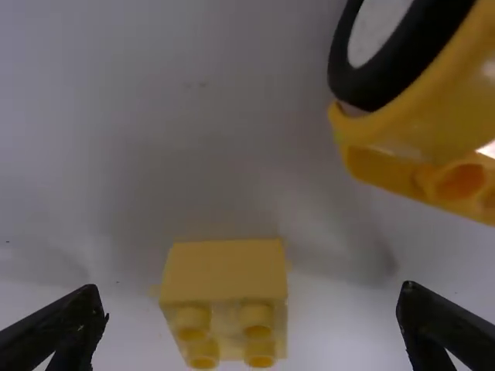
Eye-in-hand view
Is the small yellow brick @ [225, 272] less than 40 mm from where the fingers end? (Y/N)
Y

